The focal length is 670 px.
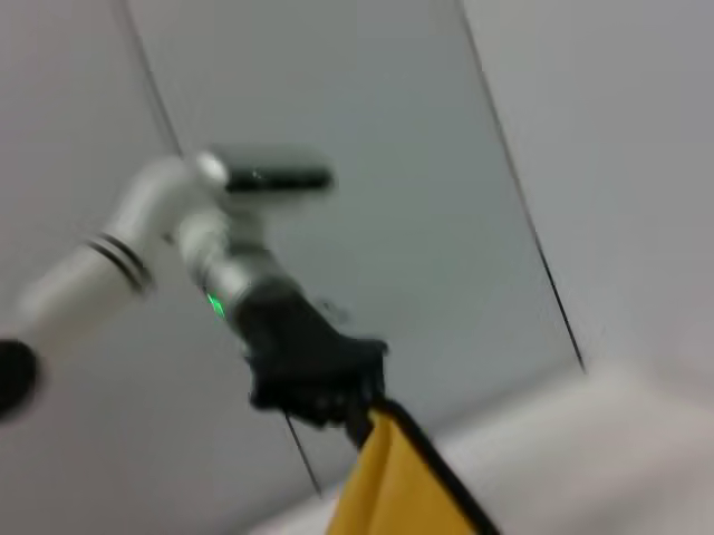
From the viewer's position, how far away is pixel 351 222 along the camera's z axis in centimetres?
83.4

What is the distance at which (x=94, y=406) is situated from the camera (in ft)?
2.582

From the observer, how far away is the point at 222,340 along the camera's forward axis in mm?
826

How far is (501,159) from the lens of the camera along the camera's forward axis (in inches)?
35.41

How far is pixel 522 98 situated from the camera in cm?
82.4

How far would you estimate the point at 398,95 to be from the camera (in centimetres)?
85.6

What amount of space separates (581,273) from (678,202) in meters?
0.210

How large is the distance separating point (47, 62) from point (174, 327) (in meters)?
0.327

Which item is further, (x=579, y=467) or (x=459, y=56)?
(x=459, y=56)

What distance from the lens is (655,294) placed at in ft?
2.474

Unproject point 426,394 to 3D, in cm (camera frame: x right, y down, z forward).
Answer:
(8.0, 16.0, 86.5)

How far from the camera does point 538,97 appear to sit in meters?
0.798

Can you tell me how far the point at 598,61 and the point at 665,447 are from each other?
38.7 cm

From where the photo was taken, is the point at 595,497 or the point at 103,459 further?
the point at 103,459

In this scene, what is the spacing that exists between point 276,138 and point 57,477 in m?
0.463

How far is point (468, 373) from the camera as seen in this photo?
883mm

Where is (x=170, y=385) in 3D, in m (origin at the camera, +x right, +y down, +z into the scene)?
(-0.232, 0.139, 0.811)

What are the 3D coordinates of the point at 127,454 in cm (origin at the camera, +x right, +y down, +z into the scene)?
(-27.6, 21.6, 79.5)

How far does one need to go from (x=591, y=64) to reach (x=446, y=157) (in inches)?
8.79

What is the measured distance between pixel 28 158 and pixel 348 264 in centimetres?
37.6
